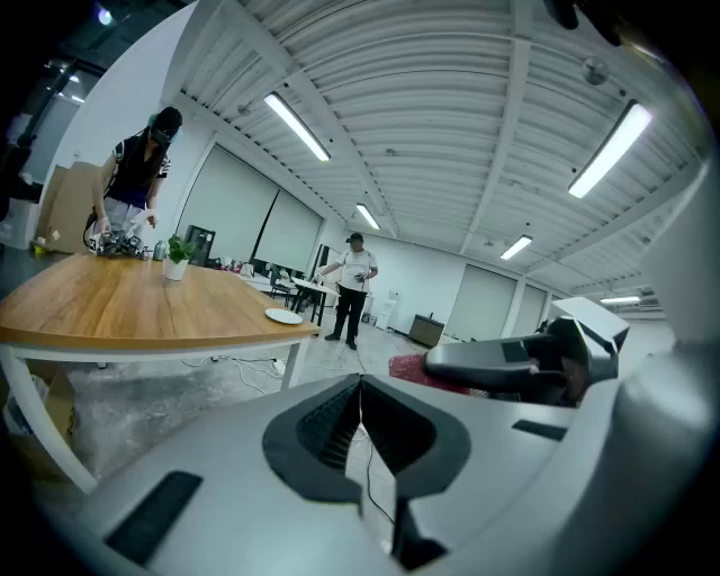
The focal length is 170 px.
the point at 224,267 camera range (m) ... 3.0
viewer distance to the point at 496,162 (m) ... 1.4
deeper of the point at 381,359 and the point at 261,258 ... point at 261,258
